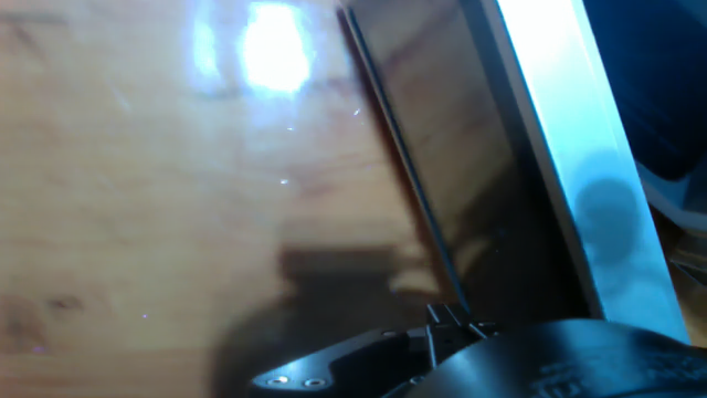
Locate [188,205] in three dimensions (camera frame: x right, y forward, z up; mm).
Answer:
(-143, 416, -3)

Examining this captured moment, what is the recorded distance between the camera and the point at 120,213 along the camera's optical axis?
0.409 metres

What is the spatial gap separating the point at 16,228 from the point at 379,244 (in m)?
0.295

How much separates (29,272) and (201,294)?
13.5 cm

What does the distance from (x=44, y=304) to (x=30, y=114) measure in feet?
0.500

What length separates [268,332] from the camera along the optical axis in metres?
0.437

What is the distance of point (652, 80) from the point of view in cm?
40.0

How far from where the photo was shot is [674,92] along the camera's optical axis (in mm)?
402

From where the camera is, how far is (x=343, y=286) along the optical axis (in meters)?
0.443

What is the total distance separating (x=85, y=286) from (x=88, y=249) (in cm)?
3.1

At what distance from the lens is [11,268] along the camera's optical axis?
0.400 meters

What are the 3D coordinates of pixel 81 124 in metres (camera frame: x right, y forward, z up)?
(-0.221, 0.397, 0.061)

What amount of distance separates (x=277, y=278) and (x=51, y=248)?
0.596 ft

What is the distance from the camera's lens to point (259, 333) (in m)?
0.436

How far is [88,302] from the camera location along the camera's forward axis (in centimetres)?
41.2

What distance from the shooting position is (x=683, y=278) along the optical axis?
1.624ft

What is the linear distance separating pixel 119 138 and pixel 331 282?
211 mm

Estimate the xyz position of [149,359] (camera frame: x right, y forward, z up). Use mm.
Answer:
(-178, 423, -134)
